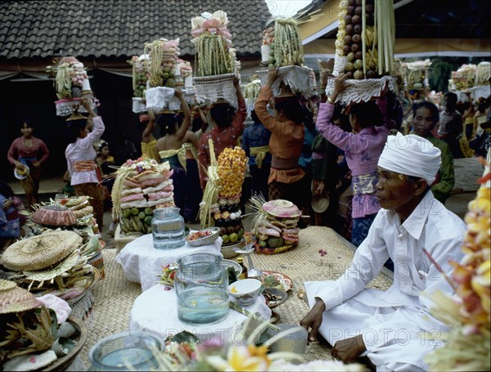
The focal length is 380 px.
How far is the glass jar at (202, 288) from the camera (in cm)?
196.2
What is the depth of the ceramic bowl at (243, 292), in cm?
209.6
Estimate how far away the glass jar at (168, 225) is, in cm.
298.8
